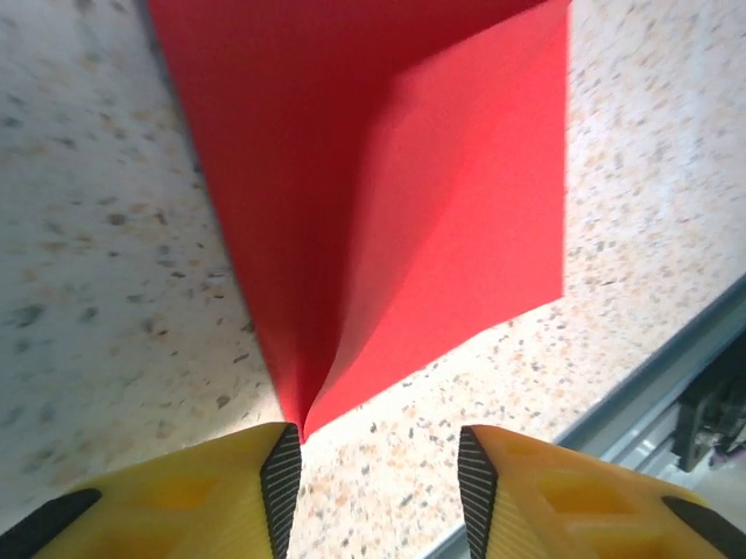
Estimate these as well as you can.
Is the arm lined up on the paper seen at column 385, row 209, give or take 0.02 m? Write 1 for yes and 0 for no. 0
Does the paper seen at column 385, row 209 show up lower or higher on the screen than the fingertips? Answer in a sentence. In the picture, the paper seen at column 385, row 209 appears higher than the fingertips.
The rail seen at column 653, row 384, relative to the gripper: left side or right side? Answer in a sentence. The lateral correction needed for the rail seen at column 653, row 384 is to the right.
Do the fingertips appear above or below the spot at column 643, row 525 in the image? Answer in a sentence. The fingertips appear above the spot at column 643, row 525 in the image.
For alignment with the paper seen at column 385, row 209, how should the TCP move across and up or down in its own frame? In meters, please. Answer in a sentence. To center the paper seen at column 385, row 209 on the tool axis, the gripper moves 0.001 m right and 0.039 m up.
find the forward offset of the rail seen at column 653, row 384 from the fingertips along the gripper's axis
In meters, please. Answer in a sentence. The fingertips would come level with the rail seen at column 653, row 384 after a forward move of 0.130 m.
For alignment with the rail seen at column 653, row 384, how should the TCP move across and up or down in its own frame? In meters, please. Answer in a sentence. The in-plane displacement from the gripper axis to the rail seen at column 653, row 384 amounts to 0.151 m right and 0.092 m down.
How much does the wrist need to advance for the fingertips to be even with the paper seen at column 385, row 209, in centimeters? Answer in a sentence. Projected onto the approach axis, the distance from the fingertips to the paper seen at column 385, row 209 comes to 3.4 cm.
